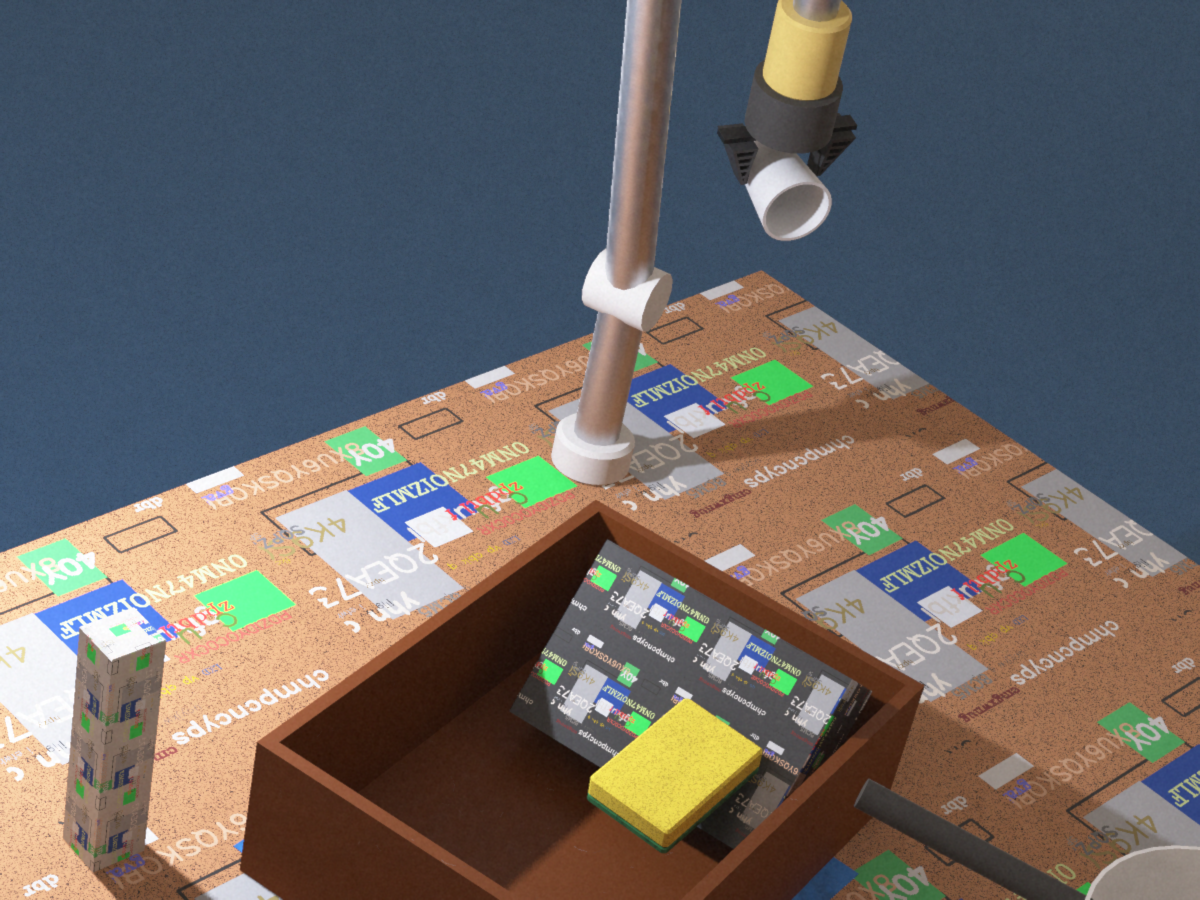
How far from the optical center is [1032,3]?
5102mm

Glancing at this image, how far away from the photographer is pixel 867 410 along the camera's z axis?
241.6cm

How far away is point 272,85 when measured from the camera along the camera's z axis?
4.28 meters

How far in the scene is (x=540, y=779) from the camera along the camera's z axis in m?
1.92

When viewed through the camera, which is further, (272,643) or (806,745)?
(272,643)

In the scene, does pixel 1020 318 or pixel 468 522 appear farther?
pixel 1020 318

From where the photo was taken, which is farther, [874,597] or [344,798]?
[874,597]

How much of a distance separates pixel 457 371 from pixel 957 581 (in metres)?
1.57

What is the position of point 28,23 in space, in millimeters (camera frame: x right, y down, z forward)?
(-950, -709, 4303)

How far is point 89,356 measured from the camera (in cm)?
355.7

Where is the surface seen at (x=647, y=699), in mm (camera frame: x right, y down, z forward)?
(35, 181, 1882)

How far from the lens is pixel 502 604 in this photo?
1935mm

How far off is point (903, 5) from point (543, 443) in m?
2.91

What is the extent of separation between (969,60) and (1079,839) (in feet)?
10.02

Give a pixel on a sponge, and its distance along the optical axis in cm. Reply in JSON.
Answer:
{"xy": [674, 775], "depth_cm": 179.7}

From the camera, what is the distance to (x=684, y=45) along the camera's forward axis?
15.335ft

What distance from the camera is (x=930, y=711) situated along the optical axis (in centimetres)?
207.2

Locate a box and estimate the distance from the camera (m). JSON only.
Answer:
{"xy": [673, 656], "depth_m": 1.883}

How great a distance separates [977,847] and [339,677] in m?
0.52
